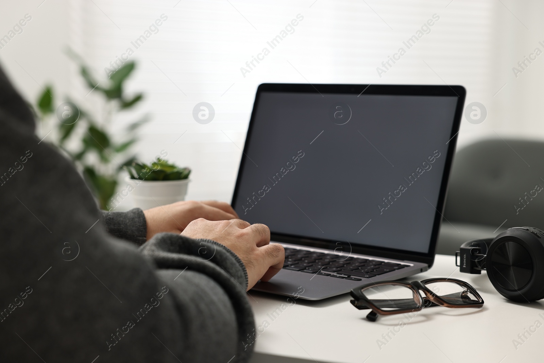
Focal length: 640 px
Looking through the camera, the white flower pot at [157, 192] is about 94 centimeters away.
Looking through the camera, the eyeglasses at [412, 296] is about 62 centimeters away.
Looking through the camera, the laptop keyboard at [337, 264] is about 73 centimeters away.
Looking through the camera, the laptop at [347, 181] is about 81 centimeters away.
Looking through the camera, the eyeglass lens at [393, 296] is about 64 centimeters away.
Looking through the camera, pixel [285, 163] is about 86 centimeters away.
